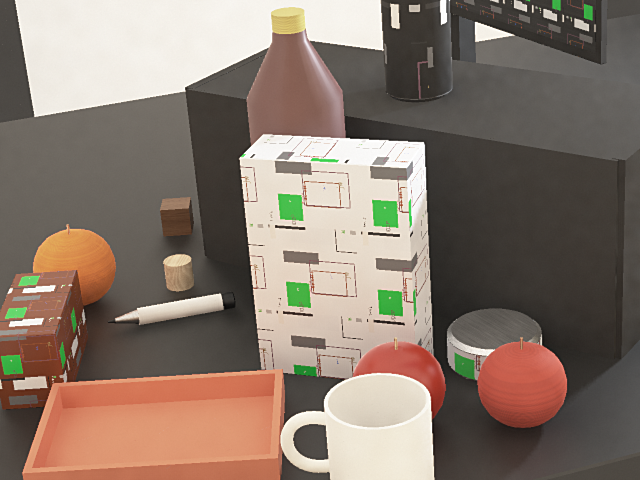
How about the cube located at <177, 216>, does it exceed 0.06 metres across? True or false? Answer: False.
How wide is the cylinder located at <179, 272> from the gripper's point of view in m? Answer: 0.03 metres.
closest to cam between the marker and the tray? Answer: The tray.
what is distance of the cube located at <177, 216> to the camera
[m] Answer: 1.57 metres.
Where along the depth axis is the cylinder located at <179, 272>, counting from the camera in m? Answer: 1.45 metres.
